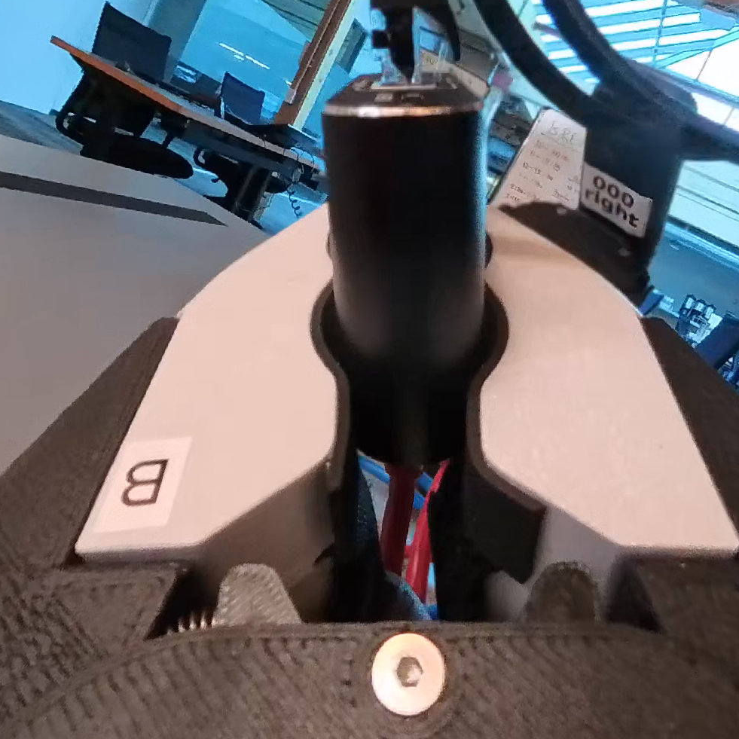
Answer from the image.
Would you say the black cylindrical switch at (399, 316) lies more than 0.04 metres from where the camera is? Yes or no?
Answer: Yes.
